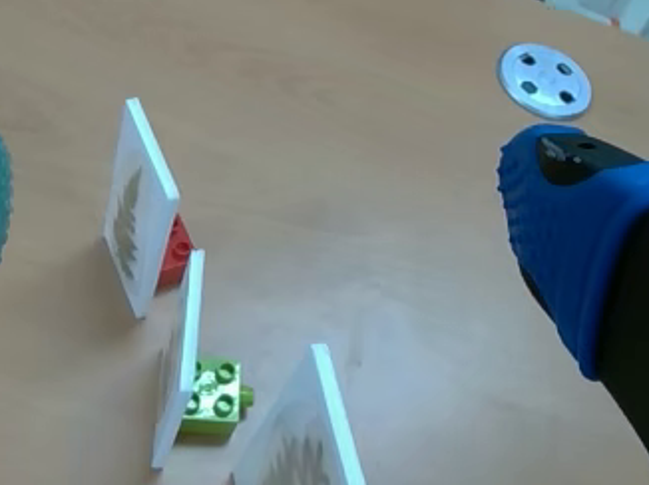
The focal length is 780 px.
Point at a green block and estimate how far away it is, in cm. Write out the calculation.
Pixel: (221, 400)
Edges: (210, 436), (231, 359)
Span in the image = sqrt((231 - 210)^2 + (436 - 359)^2) = 80 px
Physical span: about 3.8 cm
Depth = focal length * physical span / span in the image = 780 * 3.8 / 80 = 37.0 cm
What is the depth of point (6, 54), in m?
0.504
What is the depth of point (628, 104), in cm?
63.2
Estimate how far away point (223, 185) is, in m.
0.482
